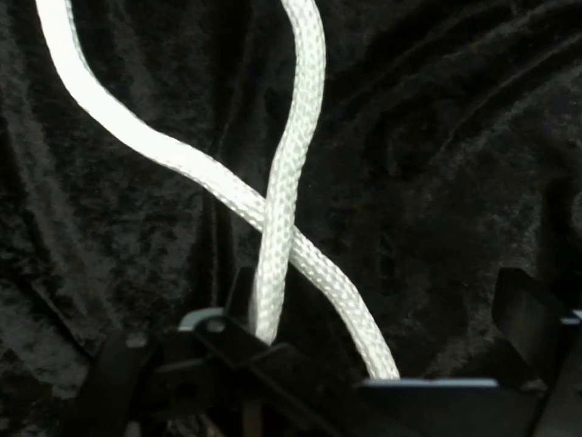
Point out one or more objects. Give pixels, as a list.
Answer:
- braided rope (308, 79)

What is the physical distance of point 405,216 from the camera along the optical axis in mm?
214

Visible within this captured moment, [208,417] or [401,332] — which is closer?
[208,417]

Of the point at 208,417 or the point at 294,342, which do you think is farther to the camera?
the point at 294,342

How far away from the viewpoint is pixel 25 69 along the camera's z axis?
0.712 ft

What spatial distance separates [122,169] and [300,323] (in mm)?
115

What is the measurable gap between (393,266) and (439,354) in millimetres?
49

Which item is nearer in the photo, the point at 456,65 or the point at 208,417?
the point at 208,417

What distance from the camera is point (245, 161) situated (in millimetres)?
215

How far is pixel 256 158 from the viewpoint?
0.215 m

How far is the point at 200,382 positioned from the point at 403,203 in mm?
136

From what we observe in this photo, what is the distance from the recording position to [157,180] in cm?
21.8

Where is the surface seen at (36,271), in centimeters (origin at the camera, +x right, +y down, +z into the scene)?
(-12.7, 2.6, 22.2)

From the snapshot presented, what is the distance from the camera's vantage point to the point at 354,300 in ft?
0.691

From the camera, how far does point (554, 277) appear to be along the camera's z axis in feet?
0.698

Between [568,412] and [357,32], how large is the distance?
180 millimetres

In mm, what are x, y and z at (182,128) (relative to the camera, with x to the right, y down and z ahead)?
(-53, -44, 216)

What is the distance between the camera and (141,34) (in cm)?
21.4
